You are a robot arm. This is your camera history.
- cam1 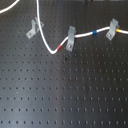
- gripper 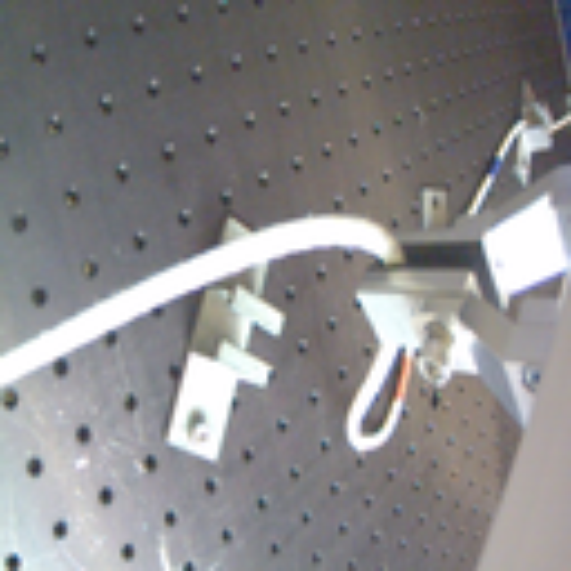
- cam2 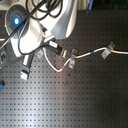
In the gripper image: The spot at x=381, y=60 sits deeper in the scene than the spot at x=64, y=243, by 12 centimeters.
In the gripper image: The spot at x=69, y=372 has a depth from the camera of 18 centimeters.
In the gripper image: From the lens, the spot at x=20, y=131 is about 17 centimeters away.
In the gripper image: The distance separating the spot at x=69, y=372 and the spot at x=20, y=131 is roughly 8 centimeters.
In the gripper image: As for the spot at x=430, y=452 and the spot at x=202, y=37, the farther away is the spot at x=430, y=452.
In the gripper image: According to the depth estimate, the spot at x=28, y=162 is 17 centimeters from the camera.
